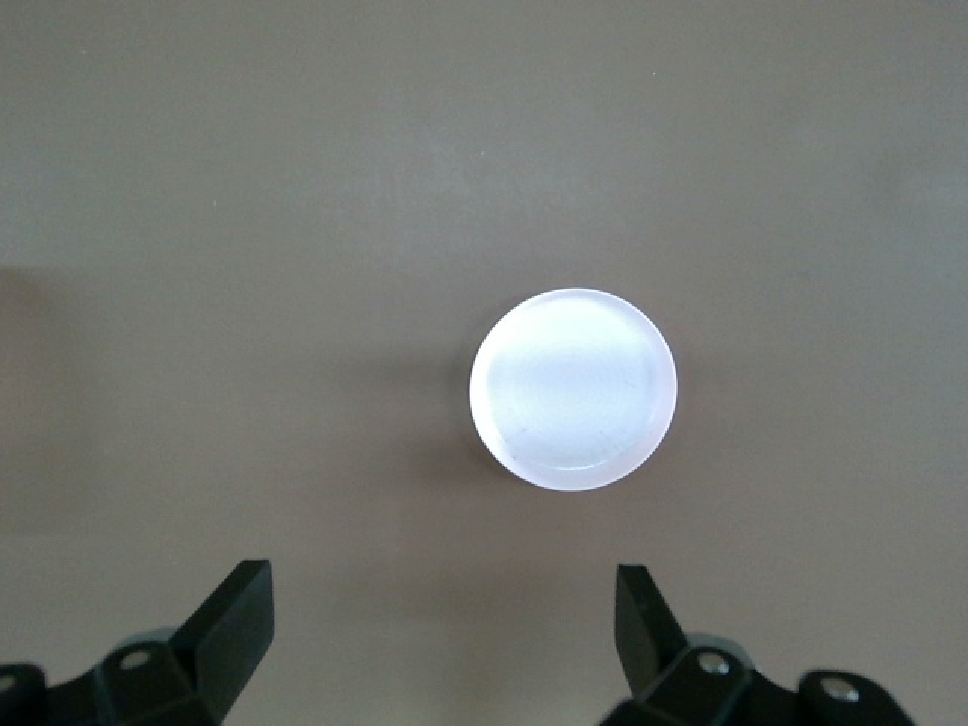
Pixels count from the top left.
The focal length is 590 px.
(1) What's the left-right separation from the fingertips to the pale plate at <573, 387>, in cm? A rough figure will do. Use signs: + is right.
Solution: +9
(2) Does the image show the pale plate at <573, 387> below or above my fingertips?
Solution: above
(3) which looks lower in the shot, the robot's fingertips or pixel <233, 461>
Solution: the robot's fingertips
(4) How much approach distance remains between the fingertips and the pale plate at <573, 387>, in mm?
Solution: 377
